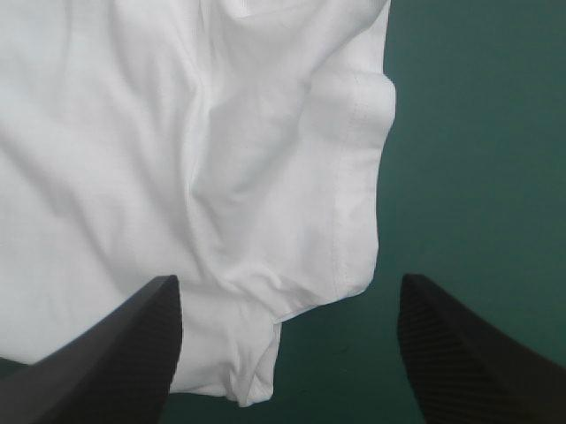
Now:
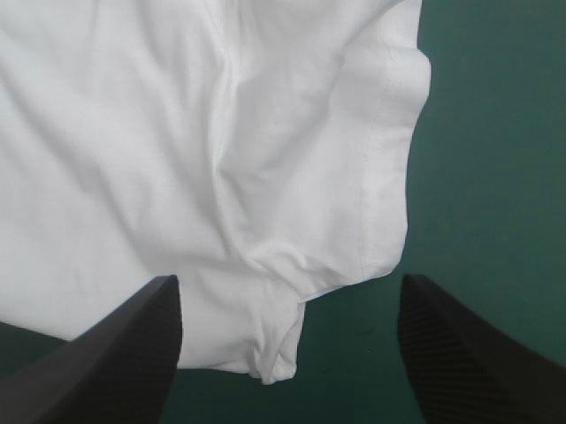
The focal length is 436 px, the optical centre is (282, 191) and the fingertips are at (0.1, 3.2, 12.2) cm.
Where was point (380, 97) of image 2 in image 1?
[348, 121]
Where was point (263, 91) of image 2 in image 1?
[234, 116]
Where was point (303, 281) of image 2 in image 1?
[278, 301]
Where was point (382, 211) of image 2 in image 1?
[354, 231]
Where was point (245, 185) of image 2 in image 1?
[218, 207]
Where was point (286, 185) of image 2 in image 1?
[258, 207]
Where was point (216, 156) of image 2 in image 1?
[189, 179]
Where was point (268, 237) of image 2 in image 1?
[242, 258]
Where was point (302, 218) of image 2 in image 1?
[276, 239]
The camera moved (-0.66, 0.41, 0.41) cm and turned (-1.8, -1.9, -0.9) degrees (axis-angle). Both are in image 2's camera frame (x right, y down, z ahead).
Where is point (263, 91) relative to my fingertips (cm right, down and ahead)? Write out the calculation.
Match in image 1: (234, 116)
Lens distortion: small
Corrected for the turn = (234, 116) rotated by (1.8, 1.9, 0.9) degrees = (250, 101)
Parallax in x = 250 - 263 = -13 px
Pixels from centre = 250 - 282 = -32 px
Depth = (focal length * move right - pixels from centre * move ahead) / parallax = (436 * (-0.66) - (-32) * 0.41) / (-13) = (-287.76 - (-13.12)) / (-13) = -274.64 / (-13) = 21.1 cm
Right of the camera = (x - centre x) * depth / focal length = (263 - 282) * 21.1 / 436 = -0.9 cm
Down from the camera = (y - centre y) * depth / focal length = (91 - 191) * 21.1 / 436 = -4.8 cm
From the fingertips = (right, down, depth) - fingertips = (-0.9, -4.8, 21.1) - (0.1, 3.2, 12.2) = (-1.0, -8.0, 8.9) cm
Between the fingers? no
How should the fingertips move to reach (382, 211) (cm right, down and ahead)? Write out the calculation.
Match in image 1: (354, 231)
Lens distortion: small
Corrected for the turn = (354, 231) rotated by (1.8, 1.9, 0.9) degrees = (368, 219)
Parallax in x = 368 - 382 = -14 px
Pixels from centre = 368 - 282 = 86 px
Depth = (focal length * move right - pixels from centre * move ahead) / parallax = (436 * (-0.66) - 86 * 0.41) / (-14) = (-287.76 - 35.26) / (-14) = -323.02 / (-14) = 23.1 cm
Right of the camera = (x - centre x) * depth / focal length = (382 - 282) * 23.1 / 436 = 5.3 cm
Down from the camera = (y - centre y) * depth / focal length = (211 - 191) * 23.1 / 436 = 1.1 cm
From the fingertips = (right, down, depth) - fingertips = (5.3, 1.1, 23.1) - (0.1, 3.2, 12.2) = (5.2, -2.1, 10.9) cm
Between the fingers? no
